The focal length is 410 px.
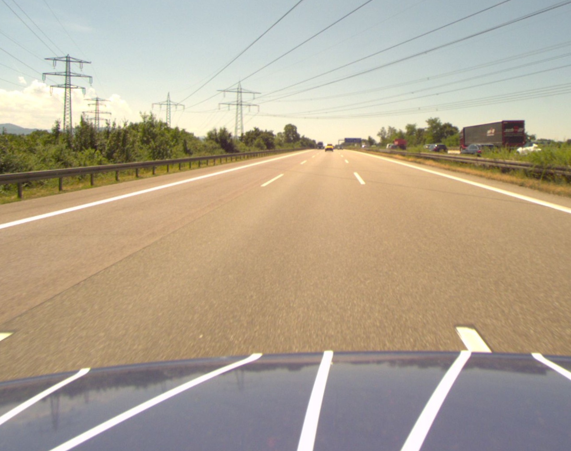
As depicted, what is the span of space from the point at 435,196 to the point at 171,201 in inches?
313

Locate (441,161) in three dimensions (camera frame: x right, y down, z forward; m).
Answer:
(10.72, -4.24, 26.20)

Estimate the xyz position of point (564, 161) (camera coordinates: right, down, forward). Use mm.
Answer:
(8849, -1942, 11755)

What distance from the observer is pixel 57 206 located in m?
12.8

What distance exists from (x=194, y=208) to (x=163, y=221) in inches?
72.3

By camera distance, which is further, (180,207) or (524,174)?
(524,174)

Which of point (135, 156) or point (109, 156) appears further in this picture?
point (135, 156)

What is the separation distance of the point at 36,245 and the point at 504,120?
46119 mm

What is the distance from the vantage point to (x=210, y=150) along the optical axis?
4364cm

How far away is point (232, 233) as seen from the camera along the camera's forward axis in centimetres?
801

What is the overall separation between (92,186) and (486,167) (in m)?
18.2

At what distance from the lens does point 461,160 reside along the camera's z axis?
22326 mm

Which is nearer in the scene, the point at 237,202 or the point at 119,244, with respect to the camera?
the point at 119,244

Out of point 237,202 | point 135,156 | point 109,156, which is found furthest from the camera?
point 135,156

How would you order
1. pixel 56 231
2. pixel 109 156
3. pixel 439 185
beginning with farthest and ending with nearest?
pixel 109 156
pixel 439 185
pixel 56 231

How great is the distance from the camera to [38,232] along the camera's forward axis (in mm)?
8915

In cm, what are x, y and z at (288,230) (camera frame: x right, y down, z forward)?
(11, 7, 804)

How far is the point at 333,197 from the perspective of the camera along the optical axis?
40.4 ft

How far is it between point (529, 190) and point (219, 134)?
154ft

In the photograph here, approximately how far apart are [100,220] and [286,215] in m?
4.24

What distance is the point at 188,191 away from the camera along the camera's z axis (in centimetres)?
1549

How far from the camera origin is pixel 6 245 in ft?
25.9

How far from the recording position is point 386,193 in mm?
12669
